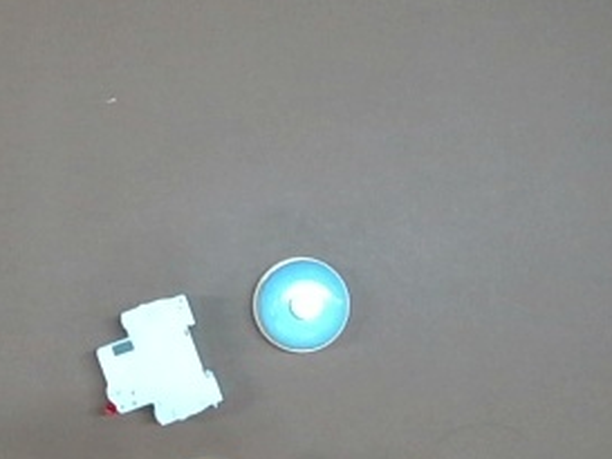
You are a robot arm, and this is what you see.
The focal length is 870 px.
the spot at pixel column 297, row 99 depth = 60.6 cm.
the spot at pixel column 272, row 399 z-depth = 58.4 cm.
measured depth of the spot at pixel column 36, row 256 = 57.6 cm.
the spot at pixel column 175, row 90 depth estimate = 59.8 cm.
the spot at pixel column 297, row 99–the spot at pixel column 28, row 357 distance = 25.4 cm.
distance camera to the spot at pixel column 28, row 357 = 56.8 cm.
